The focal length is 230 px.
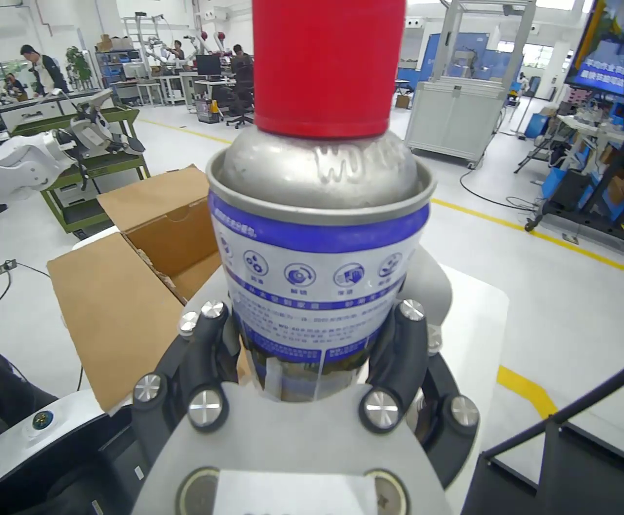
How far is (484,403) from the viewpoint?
0.344 m

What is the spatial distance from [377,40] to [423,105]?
3.778 metres

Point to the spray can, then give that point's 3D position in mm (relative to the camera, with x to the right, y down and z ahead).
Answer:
[321,234], at (4, -3, 51)

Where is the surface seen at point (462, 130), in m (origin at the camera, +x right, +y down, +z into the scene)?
(2.026, -1.523, 2.780)

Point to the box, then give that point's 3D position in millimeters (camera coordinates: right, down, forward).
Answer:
(122, 273), at (-267, 34, 339)

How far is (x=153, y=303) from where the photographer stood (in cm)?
30.2

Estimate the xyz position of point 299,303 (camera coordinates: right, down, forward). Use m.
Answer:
(-0.001, 0.014, 0.063)

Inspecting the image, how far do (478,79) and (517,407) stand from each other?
3.501m

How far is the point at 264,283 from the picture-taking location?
0.205ft

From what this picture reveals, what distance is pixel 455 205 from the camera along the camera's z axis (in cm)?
218.7

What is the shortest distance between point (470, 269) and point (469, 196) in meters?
1.267

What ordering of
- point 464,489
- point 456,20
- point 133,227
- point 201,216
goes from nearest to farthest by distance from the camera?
point 464,489 → point 133,227 → point 201,216 → point 456,20

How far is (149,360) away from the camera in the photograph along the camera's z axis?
0.816 ft

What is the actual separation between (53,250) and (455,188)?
143.40 inches

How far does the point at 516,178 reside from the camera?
274.2 cm

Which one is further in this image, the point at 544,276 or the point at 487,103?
the point at 487,103

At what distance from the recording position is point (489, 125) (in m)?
2.589

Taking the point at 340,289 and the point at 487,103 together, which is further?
the point at 487,103

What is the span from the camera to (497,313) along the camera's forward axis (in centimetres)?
46.9
